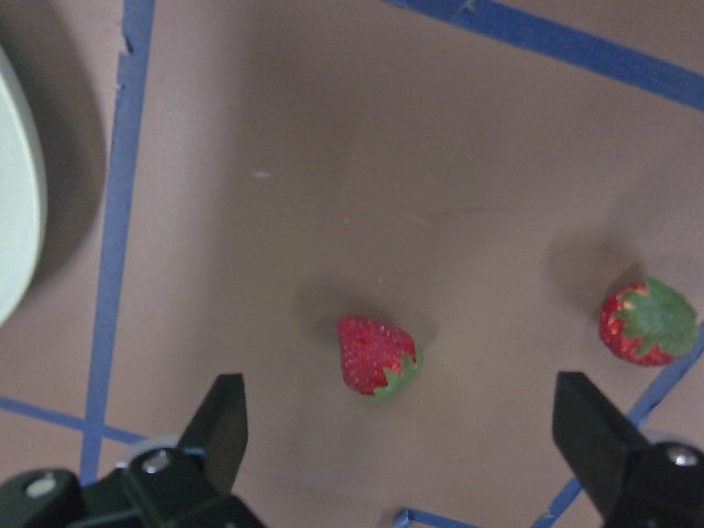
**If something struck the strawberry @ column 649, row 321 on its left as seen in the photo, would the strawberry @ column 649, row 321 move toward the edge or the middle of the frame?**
The edge

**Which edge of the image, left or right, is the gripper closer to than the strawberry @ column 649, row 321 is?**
Left

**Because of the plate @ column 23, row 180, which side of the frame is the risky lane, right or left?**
Left

